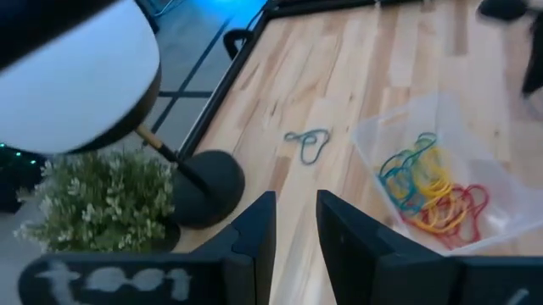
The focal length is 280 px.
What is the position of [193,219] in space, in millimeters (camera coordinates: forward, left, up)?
(457, 132, -108)

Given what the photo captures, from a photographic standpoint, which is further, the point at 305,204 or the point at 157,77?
the point at 305,204

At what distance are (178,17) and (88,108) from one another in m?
3.459

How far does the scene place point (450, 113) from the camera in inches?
17.41

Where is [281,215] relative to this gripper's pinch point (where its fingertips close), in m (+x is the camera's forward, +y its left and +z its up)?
(0.326, -0.002, -0.076)

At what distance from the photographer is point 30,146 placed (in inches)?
9.49

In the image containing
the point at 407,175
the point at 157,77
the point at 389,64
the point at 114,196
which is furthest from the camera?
the point at 389,64

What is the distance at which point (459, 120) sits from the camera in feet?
1.407

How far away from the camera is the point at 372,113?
19.45 inches

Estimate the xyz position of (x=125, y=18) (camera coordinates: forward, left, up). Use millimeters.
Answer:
(290, 157, 146)

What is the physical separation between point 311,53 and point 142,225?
519mm

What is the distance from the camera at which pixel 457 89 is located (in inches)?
18.23

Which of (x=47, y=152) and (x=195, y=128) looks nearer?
(x=47, y=152)

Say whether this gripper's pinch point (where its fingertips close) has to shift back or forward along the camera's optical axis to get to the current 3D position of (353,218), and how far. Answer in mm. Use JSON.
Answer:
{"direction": "back", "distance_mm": 30}

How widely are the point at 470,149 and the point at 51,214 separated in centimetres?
55.2

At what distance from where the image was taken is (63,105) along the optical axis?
0.818 feet

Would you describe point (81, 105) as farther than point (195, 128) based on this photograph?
No

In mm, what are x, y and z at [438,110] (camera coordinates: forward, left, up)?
(452, -273, 74)

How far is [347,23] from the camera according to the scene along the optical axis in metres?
0.677

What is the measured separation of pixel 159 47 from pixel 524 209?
3.199 meters

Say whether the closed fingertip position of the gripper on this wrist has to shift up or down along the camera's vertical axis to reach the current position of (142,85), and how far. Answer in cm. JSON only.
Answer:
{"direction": "up", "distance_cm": 9.3}

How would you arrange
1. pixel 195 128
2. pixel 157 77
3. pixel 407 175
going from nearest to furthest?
pixel 157 77
pixel 407 175
pixel 195 128

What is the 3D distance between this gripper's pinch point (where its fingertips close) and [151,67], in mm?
259

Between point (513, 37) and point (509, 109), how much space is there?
17.6cm

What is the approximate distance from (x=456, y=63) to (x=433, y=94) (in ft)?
0.286

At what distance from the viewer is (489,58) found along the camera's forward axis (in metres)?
0.479

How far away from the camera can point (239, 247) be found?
0.062 m
